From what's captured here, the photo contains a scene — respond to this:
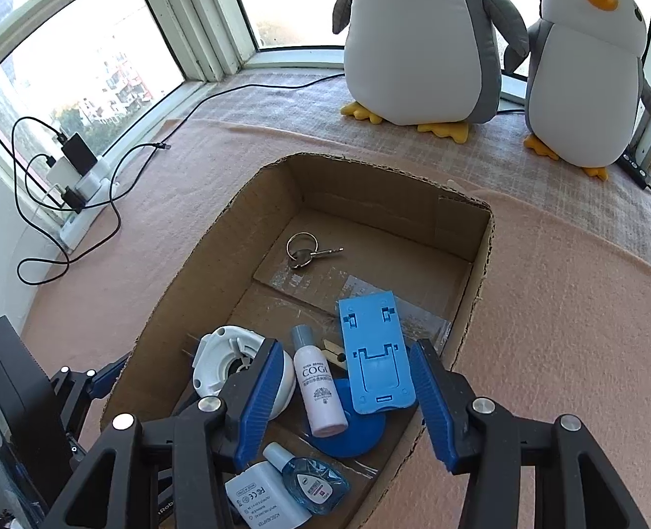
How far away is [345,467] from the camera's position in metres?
0.158

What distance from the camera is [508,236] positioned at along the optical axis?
21.4 centimetres

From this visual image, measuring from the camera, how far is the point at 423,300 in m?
0.201

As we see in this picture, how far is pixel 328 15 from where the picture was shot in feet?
1.213

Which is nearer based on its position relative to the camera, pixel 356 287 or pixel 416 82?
pixel 356 287

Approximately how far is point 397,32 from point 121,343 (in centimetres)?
40.3

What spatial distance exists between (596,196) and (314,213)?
28.2cm

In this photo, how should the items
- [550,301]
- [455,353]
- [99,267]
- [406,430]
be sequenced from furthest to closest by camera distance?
[99,267]
[550,301]
[406,430]
[455,353]

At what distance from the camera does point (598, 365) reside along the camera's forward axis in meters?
0.146

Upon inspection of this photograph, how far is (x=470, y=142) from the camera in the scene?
0.277m

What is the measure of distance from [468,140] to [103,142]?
1.933 ft

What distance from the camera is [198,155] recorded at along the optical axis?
37.4 centimetres

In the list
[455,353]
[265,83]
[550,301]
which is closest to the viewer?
[455,353]

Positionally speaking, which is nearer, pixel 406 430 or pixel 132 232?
pixel 406 430

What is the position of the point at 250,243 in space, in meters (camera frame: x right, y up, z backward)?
(-0.059, 0.016, -0.235)

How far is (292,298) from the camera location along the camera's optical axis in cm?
22.7

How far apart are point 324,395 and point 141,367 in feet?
0.422

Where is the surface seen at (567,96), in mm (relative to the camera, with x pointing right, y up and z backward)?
(216, 155, -181)

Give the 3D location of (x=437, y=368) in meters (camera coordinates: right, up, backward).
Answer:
(0.037, -0.035, -0.094)

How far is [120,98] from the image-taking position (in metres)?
0.414

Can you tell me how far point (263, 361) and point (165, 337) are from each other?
129 mm

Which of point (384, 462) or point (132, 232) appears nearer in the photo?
point (384, 462)

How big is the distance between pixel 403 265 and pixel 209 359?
0.478 ft
